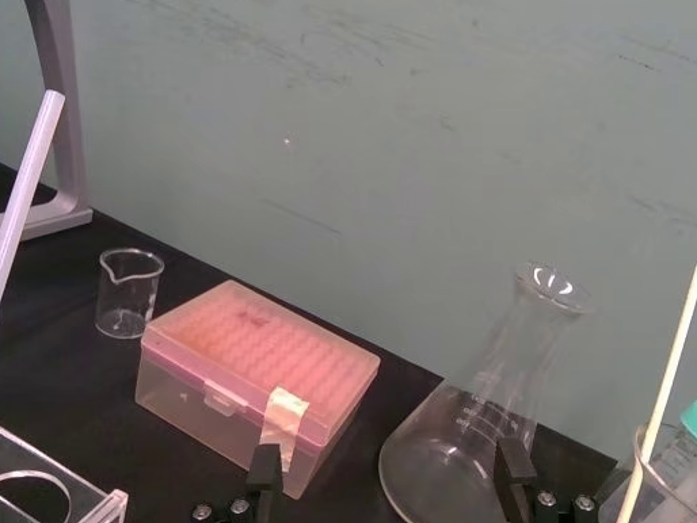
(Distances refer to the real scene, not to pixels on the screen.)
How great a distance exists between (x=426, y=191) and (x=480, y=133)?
9.4cm

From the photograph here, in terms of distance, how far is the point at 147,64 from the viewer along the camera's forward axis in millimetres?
736

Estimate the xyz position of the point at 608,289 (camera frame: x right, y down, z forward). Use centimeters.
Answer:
(30.5, 3.3, 62.0)

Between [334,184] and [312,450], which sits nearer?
[312,450]

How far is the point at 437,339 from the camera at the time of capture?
2.346 feet

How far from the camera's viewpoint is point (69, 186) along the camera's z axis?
0.45 metres

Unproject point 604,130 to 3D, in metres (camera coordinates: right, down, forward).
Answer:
(0.276, -0.142, 0.572)

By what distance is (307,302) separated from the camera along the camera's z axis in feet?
2.52

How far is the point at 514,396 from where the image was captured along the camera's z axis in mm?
265

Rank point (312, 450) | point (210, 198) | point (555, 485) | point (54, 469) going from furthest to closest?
1. point (210, 198)
2. point (555, 485)
3. point (312, 450)
4. point (54, 469)

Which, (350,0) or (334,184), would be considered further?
(334,184)

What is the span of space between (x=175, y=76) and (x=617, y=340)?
66.3cm

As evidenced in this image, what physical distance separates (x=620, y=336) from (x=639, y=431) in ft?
1.31

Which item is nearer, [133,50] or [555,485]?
[555,485]

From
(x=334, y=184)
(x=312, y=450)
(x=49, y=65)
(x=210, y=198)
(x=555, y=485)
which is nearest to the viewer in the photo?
(x=312, y=450)

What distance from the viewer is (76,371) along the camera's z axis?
31.7cm

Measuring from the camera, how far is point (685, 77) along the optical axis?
53.2 centimetres

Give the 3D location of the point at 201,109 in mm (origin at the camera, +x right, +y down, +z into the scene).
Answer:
(-199, -207, 729)

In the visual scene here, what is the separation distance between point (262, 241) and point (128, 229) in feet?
0.94

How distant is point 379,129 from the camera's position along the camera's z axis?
0.66 meters

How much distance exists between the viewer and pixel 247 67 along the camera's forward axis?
0.69 meters

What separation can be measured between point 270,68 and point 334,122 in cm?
10.7

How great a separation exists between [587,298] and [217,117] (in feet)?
1.94
